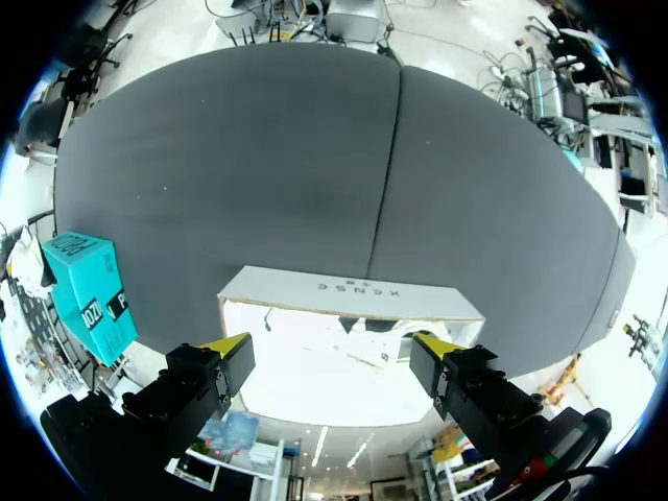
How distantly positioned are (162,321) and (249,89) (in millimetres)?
521

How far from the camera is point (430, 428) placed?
1.81m

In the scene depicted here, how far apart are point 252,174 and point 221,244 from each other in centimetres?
12.5

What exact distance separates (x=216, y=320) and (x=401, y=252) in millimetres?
368

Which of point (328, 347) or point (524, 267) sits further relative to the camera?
point (524, 267)

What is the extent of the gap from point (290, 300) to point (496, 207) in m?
0.37

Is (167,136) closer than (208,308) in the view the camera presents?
Yes

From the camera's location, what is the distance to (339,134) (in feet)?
0.92

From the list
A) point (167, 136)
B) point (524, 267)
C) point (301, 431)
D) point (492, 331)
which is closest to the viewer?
point (167, 136)

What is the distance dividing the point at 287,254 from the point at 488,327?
456 mm

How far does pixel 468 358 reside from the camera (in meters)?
0.07

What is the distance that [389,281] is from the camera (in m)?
0.35

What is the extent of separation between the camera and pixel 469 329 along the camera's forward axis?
0.28 meters

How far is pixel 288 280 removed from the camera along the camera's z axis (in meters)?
0.32

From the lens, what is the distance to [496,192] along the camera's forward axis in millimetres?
301

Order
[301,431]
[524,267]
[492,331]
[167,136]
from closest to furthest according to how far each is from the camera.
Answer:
[167,136] < [524,267] < [492,331] < [301,431]

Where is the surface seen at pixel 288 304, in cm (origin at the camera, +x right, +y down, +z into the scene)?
(-5.6, 5.9, 26.0)

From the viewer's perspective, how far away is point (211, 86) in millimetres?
243

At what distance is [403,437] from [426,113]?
294.7cm

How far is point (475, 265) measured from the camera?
0.34 metres

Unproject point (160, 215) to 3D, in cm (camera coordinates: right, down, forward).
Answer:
(-32.7, -7.6, 31.3)

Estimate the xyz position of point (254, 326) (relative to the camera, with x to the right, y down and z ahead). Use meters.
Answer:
(-0.106, 0.093, 0.268)
